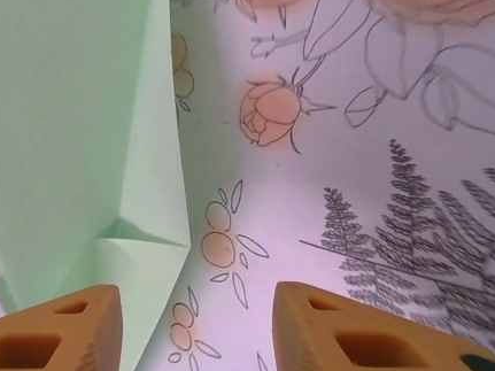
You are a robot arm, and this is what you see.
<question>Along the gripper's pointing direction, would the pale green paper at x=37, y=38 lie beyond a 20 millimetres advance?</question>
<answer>yes</answer>
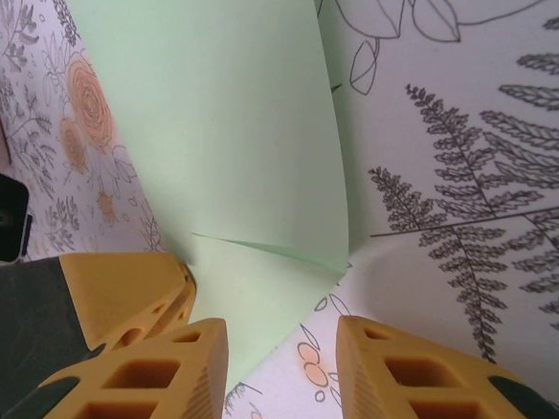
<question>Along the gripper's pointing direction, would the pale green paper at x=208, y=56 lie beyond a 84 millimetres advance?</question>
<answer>no</answer>
